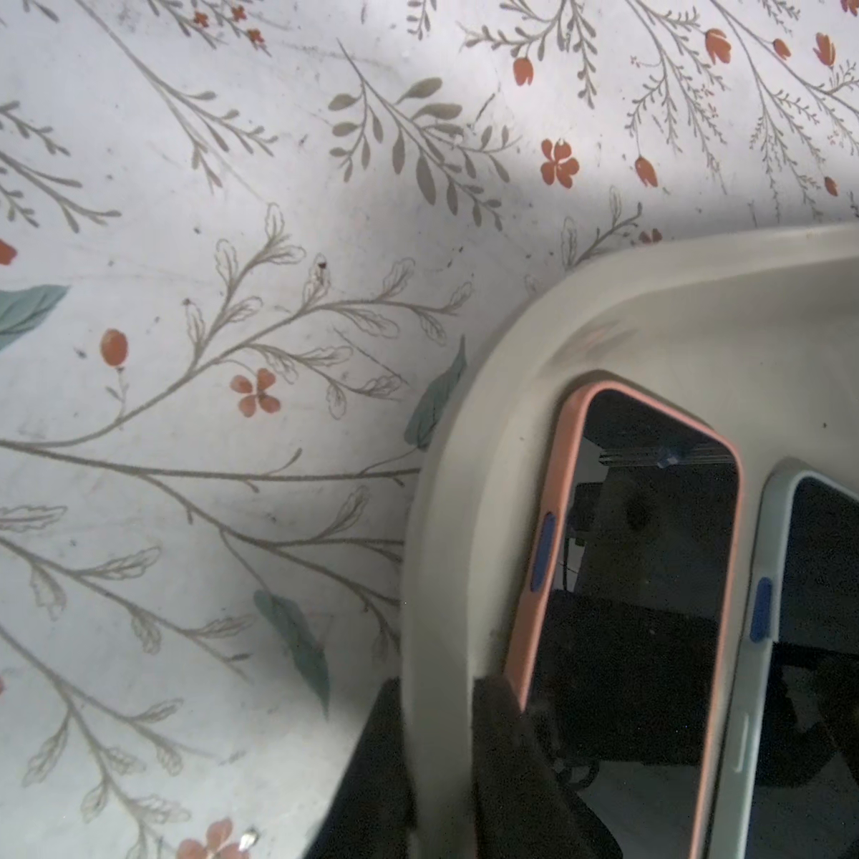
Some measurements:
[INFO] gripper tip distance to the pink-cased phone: 6.5 centimeters
